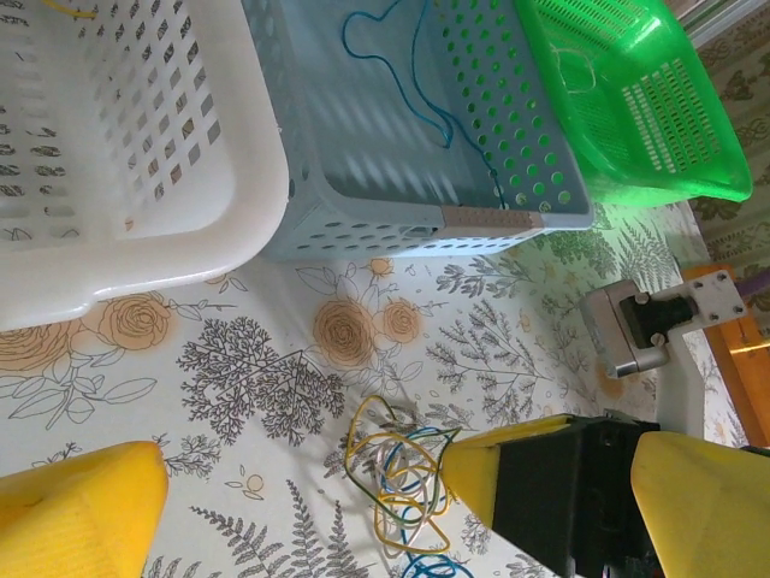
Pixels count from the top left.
How far left or right should I steer the arm to line up with the light blue perforated plastic basket at <378, 189> in cm?
Answer: left by 1.0 cm
I'm aiming for the white basket at <146, 175>: left or right from here?
Answer: left
Does the TCP fall short of the white basket at <146, 175> after 7 cm along its heading? Return a boolean.
Answer: true
What's the z-distance of the light blue perforated plastic basket at <378, 189> from the camera in cm?
Answer: 31.6 cm
